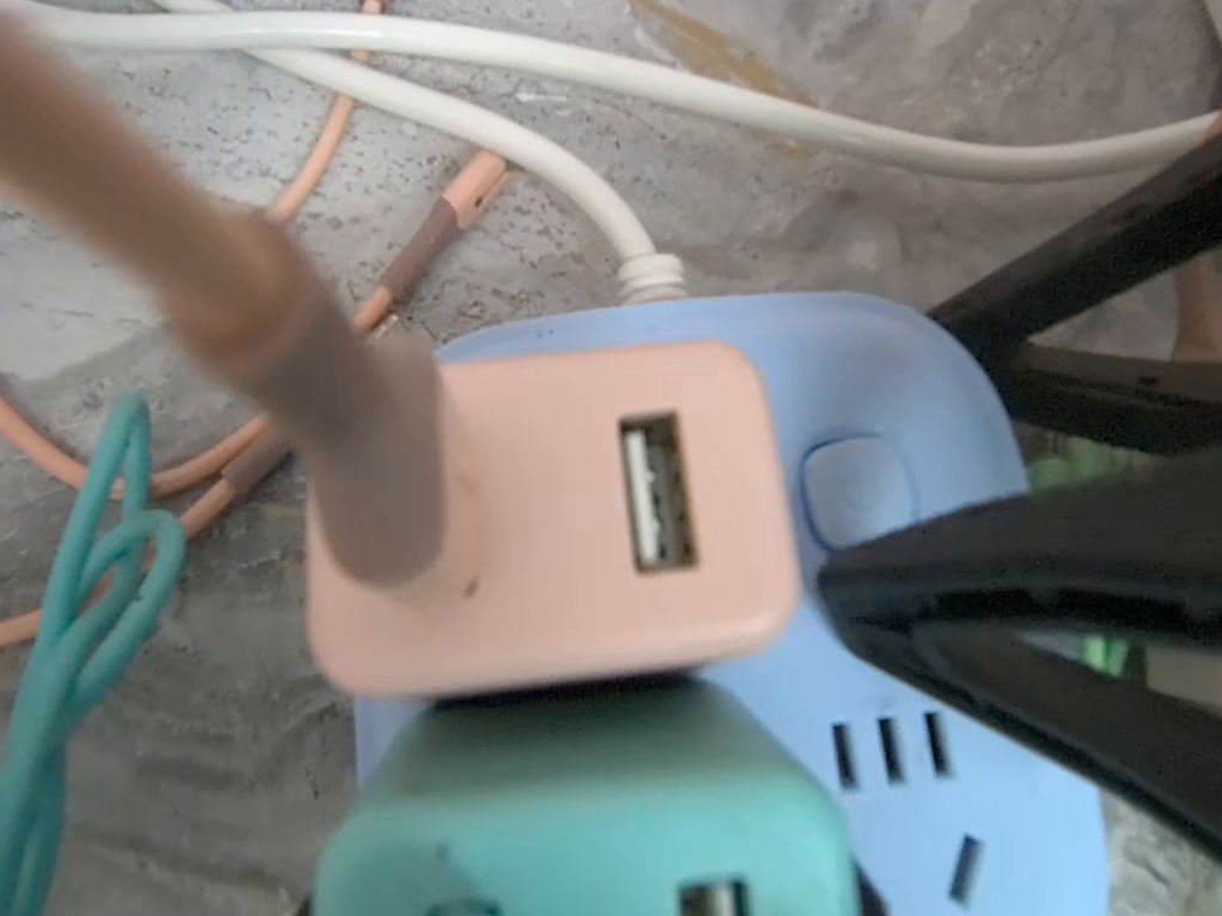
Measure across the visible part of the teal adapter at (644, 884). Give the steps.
Actual size ≈ 3.9 cm
Endpoints: (316, 884), (856, 884)
Size in the image = 856 − 316 = 540 px
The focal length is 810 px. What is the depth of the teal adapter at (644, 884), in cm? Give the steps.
Distance = focal length × actual size / size in the image = 810 × 3.9 / 540 = 5.8 cm
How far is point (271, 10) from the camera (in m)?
0.162
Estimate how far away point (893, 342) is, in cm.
11.9
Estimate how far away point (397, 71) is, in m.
0.164
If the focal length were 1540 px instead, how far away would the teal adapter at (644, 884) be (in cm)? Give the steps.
Distance = focal length × actual size / size in the image = 1540 × 3.9 / 540 = 11.1 cm
